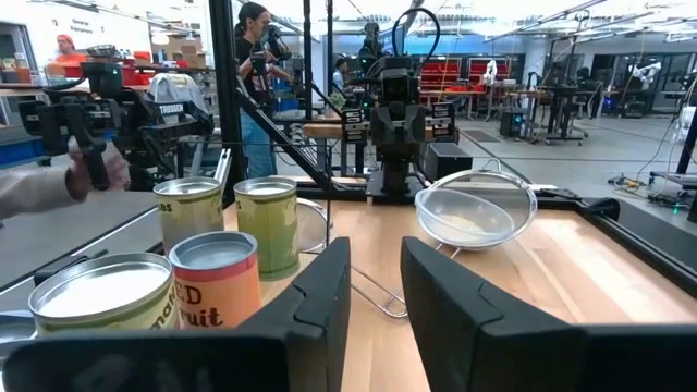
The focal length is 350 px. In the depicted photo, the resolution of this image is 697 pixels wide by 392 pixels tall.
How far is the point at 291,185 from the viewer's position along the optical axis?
1.260 ft

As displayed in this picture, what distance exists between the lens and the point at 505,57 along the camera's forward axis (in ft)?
16.608

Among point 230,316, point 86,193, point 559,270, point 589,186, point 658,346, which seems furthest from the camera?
point 589,186

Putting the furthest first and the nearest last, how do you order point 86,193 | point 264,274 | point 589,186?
point 589,186 > point 86,193 > point 264,274

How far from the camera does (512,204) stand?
0.572 meters

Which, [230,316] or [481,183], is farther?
[481,183]

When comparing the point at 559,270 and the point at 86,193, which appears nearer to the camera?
the point at 559,270

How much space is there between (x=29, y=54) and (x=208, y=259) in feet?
16.084

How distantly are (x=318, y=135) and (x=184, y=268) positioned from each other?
2.062 metres

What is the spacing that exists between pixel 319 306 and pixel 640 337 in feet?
0.148

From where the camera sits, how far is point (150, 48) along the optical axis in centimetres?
451.1

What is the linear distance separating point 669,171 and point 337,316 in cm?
502.4

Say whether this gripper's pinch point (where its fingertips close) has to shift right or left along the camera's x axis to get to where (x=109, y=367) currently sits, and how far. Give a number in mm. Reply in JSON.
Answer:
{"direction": "left", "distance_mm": 34}

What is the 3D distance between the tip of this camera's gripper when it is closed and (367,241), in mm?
480

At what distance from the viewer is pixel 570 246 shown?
0.565m

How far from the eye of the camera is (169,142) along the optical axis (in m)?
0.920

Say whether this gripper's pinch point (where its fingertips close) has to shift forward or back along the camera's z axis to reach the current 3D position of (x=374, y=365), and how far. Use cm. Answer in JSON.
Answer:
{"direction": "forward", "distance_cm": 21.6}

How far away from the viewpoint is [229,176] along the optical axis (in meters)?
0.813

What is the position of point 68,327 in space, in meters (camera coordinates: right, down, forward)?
(-0.134, 0.063, 0.167)

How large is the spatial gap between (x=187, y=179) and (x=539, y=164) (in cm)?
462.3

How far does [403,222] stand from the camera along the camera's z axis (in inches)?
26.26

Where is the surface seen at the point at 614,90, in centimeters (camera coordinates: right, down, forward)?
(393.7, -155.4, 515.2)

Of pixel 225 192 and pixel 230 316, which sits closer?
pixel 230 316

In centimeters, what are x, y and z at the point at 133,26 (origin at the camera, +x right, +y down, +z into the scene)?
(-267.4, -211.4, 435.4)

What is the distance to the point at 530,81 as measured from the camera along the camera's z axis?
5.072 meters

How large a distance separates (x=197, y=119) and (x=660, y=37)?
645.6 centimetres

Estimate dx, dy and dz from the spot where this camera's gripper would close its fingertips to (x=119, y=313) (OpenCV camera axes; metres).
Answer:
(-0.125, 0.040, 0.066)
